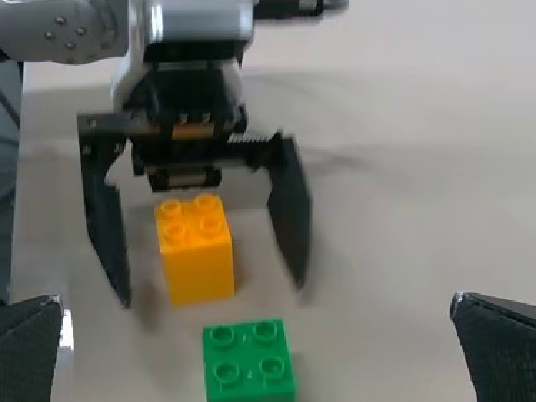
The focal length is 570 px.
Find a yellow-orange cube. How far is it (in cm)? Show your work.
Pixel: (195, 248)
Endpoints: (188, 197), (205, 302)
Size in the image = √((205 − 188)² + (302 − 197)²) = 106 px
True size ≈ 4.7 cm
Depth = focal length × true size / size in the image = 570 × 4.7 / 106 = 25.3 cm
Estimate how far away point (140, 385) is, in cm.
23.0
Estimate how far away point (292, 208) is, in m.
0.26
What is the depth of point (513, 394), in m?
0.08
